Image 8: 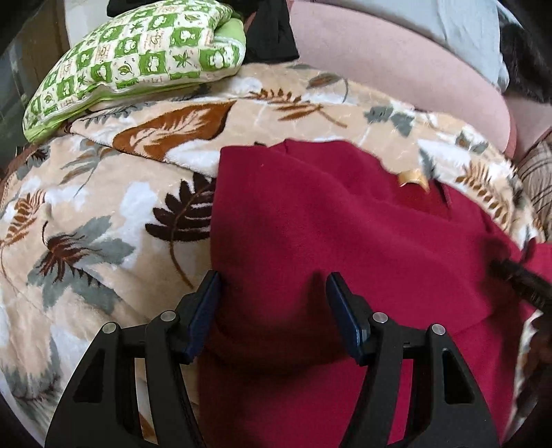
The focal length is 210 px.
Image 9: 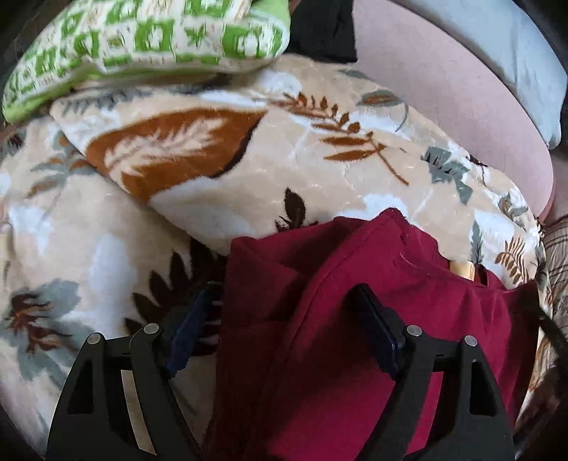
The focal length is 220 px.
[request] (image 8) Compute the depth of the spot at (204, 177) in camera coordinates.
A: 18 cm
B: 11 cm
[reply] A: 18 cm
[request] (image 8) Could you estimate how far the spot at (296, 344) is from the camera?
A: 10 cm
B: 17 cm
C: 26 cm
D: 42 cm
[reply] A: 10 cm
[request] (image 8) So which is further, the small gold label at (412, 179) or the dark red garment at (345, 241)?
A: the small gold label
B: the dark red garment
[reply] A: the small gold label
